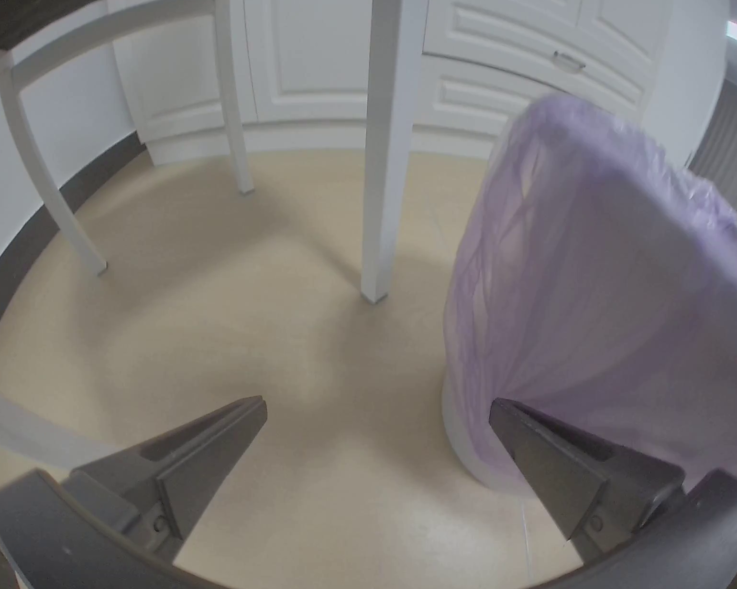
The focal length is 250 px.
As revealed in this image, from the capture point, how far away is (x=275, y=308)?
29.1cm

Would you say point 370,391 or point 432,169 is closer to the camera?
point 370,391

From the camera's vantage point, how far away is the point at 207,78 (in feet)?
1.348

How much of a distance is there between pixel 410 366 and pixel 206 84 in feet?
2.505

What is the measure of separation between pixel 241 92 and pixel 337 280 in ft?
1.863

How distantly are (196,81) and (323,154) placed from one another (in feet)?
1.293

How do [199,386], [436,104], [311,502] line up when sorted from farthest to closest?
[436,104], [199,386], [311,502]

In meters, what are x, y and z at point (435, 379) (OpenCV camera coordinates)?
(0.070, 0.089, 0.247)

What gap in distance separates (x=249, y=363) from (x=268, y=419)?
6.4cm

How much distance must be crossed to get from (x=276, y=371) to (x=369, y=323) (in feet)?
0.378

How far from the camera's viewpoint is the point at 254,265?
13.18 inches

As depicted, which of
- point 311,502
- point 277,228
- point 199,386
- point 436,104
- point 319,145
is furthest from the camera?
point 319,145

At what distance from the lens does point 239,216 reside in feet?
1.342

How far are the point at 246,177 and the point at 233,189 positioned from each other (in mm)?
58

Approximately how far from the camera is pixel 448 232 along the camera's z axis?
404 mm

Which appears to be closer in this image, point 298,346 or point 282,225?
point 298,346

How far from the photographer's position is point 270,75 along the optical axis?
436 millimetres

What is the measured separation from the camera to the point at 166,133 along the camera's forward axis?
0.500m

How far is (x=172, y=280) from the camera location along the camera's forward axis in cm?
31.0

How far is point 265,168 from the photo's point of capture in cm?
53.2

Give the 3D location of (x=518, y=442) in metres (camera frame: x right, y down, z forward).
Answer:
(0.050, 0.051, 0.068)

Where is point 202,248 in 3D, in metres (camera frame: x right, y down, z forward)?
(-0.270, -0.072, 0.354)

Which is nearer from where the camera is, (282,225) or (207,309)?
(207,309)
